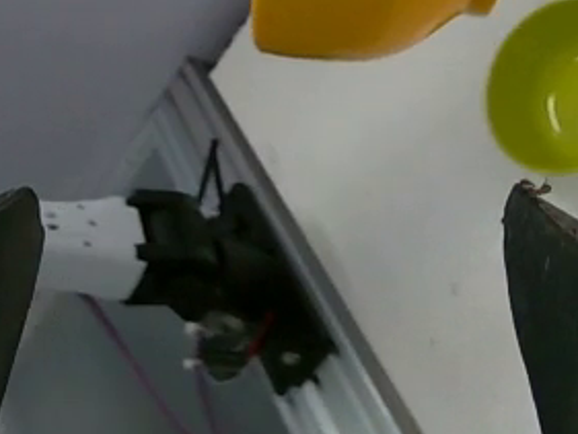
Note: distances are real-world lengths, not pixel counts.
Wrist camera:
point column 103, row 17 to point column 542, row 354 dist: 76.4 centimeters.
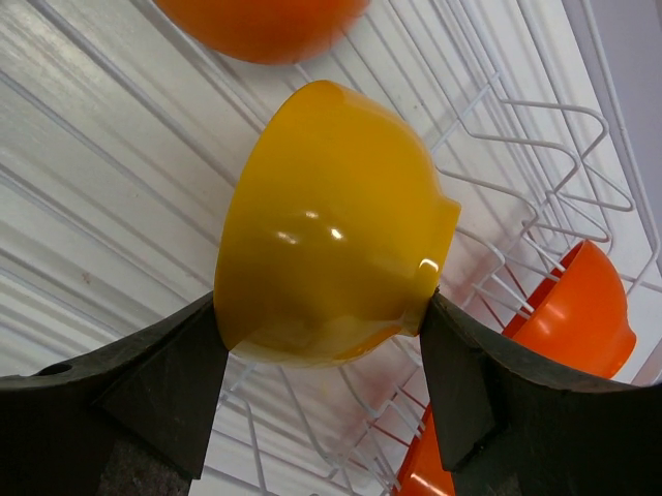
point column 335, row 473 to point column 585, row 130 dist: 34.2 centimeters.
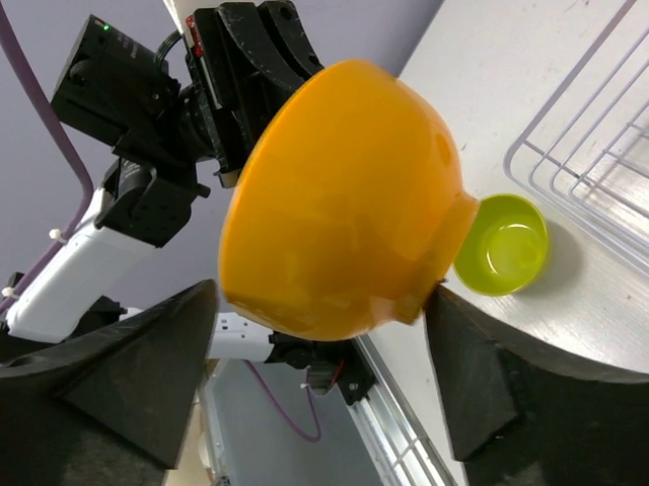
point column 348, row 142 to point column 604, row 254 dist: 38.4 centimeters.
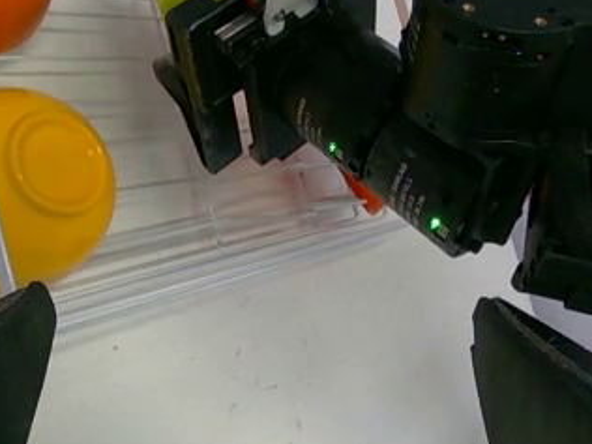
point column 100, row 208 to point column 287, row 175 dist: 25.4 centimeters.
